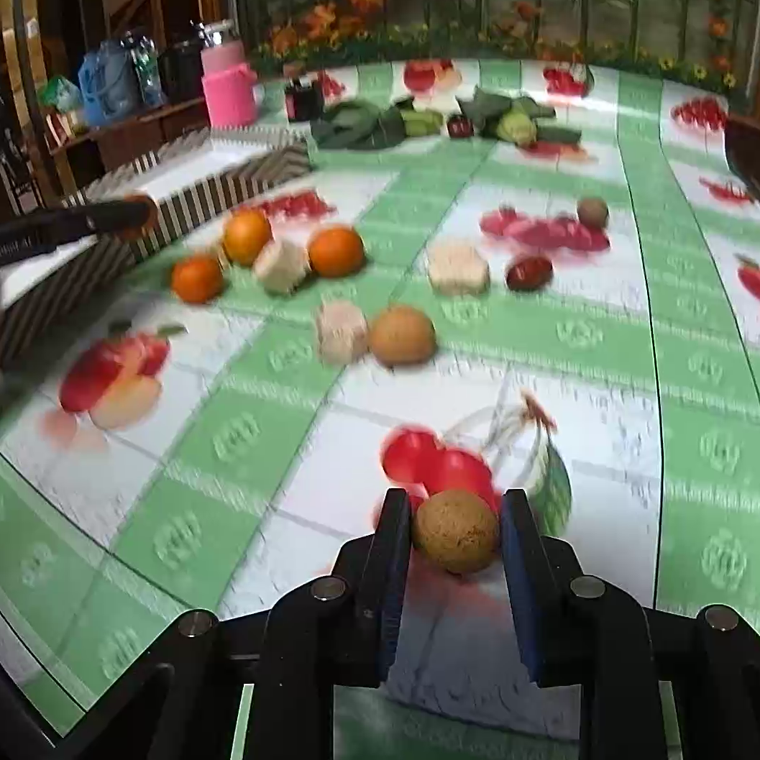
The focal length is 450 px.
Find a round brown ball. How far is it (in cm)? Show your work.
Location: (453, 528)
Edges: (426, 500), (490, 564)
Size in pixels = √((490 - 426)² + (564 - 500)²) = 91 px
Real size ≈ 2.5 cm
Distance = focal length × real size / size in pixels = 450 × 2.5 / 91 = 12.4 cm
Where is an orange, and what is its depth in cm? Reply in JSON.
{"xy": [333, 249], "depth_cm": 22.9}
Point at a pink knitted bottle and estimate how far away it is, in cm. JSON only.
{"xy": [229, 83], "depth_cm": 48.9}
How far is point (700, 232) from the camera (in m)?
0.298
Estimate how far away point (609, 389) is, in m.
0.185
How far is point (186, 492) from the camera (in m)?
0.150
